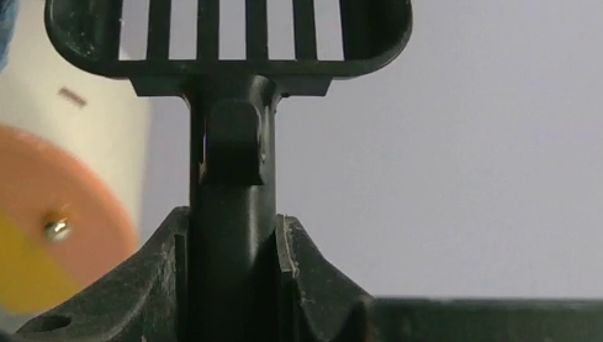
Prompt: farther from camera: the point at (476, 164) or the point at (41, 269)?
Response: the point at (476, 164)

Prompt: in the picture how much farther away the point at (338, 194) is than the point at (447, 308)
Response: roughly 567 mm

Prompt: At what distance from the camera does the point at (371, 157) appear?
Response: roughly 594 mm

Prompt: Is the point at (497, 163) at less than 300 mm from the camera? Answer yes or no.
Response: no

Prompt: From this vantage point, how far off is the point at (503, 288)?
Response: roughly 610 mm

